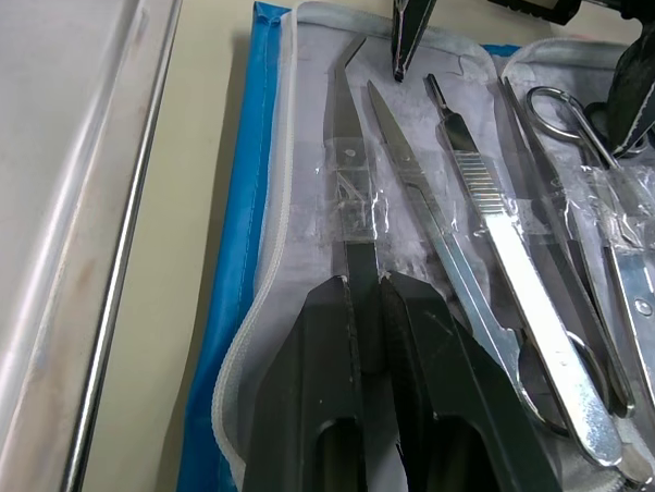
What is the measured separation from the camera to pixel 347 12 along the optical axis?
0.163m

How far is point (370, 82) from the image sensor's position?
0.149 meters

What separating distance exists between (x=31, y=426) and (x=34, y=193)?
0.071 meters

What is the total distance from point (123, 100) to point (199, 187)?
0.104 ft

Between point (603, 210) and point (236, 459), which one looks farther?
point (603, 210)

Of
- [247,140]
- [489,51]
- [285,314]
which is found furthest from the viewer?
[489,51]

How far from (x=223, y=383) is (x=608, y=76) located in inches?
7.44

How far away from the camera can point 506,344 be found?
9.9 cm

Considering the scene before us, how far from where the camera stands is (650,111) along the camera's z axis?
136 mm

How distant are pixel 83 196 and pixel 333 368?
0.067 meters

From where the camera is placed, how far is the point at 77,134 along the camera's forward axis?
127 millimetres

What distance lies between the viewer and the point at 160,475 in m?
0.089

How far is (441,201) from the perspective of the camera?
0.401 ft

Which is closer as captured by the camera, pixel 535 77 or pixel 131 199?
pixel 131 199

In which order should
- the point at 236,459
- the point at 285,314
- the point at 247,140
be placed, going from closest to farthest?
the point at 236,459 < the point at 285,314 < the point at 247,140

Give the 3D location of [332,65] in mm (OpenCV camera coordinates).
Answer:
(2, -64, 152)

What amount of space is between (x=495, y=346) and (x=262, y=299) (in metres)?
0.054

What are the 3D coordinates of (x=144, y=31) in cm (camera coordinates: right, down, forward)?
(-5.3, -6.2, 12.2)

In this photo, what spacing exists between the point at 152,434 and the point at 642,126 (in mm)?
168

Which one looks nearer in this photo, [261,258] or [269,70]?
[261,258]

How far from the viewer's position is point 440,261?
11.2 centimetres

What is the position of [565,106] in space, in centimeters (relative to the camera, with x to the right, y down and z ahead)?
(8.8, -5.1, 15.6)

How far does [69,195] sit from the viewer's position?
11.5 cm
